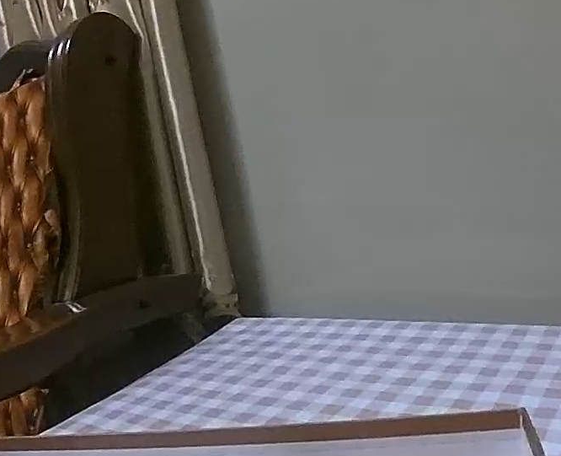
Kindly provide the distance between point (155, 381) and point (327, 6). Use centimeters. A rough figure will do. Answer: 42 cm
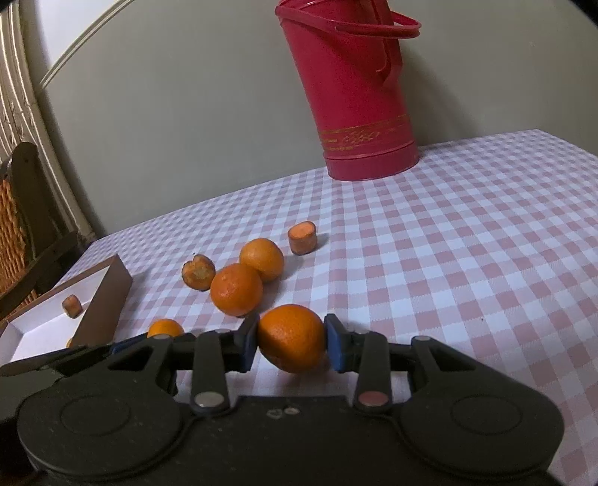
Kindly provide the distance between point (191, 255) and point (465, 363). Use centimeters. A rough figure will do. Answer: 34 cm
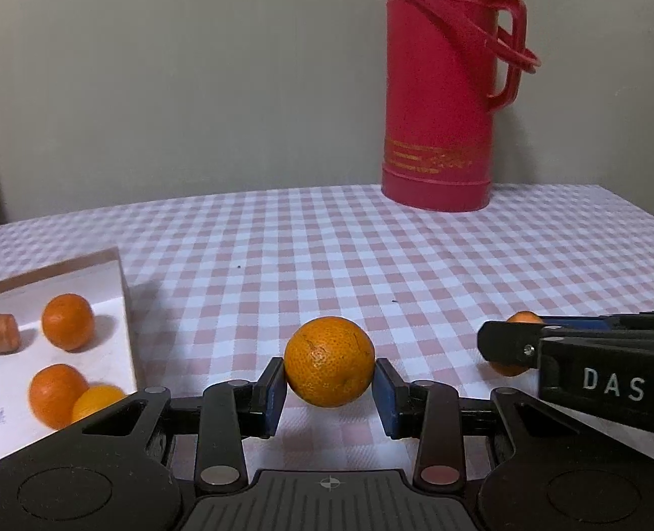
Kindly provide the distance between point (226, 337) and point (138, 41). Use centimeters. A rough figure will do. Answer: 47 cm
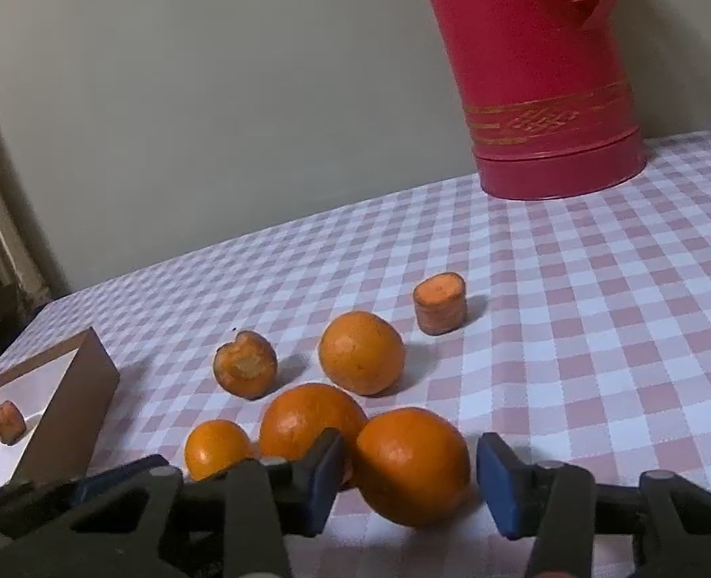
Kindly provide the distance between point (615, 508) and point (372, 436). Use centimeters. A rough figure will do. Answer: 7 cm
